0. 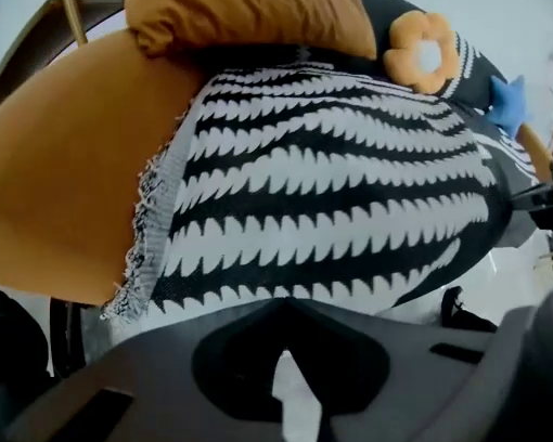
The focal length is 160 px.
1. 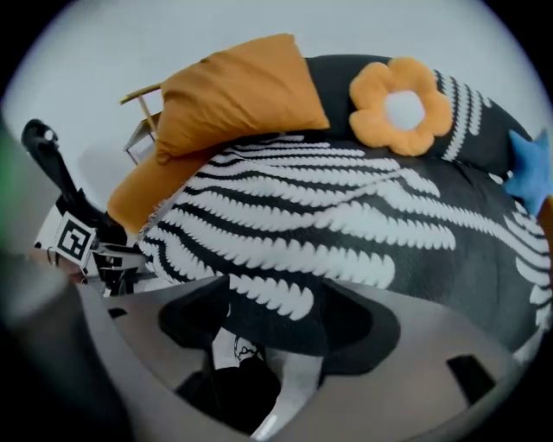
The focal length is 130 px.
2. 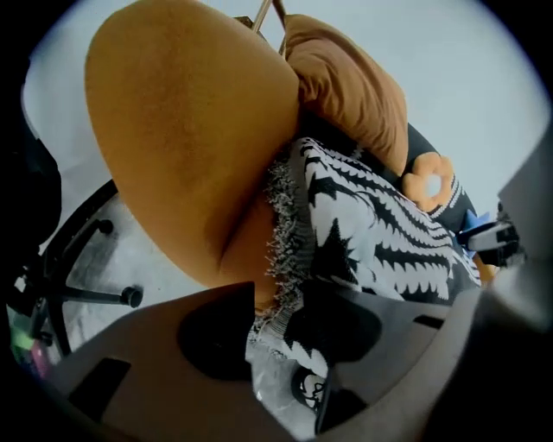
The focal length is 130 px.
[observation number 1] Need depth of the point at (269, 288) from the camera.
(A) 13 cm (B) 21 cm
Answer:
A
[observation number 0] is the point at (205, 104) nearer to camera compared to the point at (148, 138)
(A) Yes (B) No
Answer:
B
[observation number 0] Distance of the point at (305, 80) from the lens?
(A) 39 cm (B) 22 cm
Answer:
B
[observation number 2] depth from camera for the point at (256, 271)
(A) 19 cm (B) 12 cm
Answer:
B
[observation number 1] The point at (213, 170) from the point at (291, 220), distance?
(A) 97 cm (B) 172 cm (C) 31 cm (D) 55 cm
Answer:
C
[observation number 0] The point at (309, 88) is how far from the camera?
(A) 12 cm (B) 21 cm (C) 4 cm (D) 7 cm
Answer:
B
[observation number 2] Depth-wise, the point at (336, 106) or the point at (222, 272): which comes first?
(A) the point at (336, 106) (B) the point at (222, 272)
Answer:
B
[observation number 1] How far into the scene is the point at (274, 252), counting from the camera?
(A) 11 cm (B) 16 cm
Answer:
B
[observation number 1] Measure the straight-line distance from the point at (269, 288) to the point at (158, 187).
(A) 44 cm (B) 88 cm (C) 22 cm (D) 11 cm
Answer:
A
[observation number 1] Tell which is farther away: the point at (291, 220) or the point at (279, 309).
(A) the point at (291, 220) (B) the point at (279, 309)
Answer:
A
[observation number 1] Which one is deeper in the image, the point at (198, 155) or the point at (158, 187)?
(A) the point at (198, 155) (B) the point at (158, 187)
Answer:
A
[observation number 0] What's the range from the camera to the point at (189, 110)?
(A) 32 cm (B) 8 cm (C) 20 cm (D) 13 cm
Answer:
C
